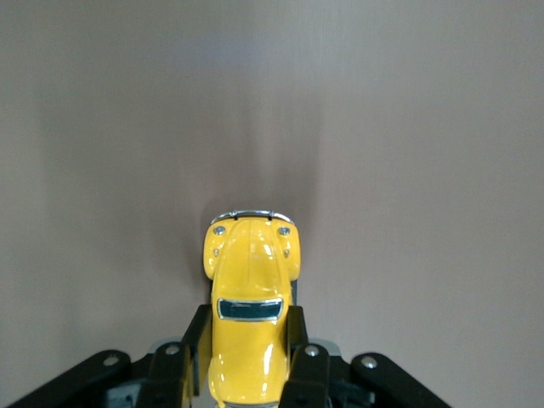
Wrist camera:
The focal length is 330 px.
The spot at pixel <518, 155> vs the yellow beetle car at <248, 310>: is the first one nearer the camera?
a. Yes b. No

b

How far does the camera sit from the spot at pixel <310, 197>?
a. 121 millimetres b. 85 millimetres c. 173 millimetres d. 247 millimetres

c

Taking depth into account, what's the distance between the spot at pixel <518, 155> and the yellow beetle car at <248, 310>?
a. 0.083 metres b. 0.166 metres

b

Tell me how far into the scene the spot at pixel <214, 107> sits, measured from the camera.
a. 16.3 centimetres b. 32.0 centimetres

a

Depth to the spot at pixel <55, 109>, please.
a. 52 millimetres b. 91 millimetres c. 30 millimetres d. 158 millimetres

d

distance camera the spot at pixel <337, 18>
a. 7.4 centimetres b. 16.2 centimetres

b

